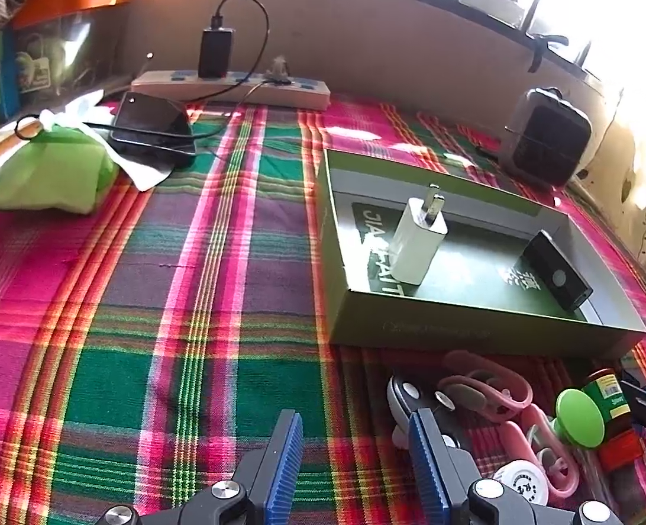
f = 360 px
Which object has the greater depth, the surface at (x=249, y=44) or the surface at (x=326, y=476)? surface at (x=249, y=44)
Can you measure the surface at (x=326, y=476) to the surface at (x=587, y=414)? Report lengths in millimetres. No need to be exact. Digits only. 126
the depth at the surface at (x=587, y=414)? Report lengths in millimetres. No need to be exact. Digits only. 128
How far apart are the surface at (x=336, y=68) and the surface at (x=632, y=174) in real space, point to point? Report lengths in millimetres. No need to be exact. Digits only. 590
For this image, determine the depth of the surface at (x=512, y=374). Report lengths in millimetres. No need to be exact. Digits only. 154
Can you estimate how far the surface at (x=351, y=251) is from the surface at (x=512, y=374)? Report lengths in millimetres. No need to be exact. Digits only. 118
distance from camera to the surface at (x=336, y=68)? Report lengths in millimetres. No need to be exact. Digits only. 545
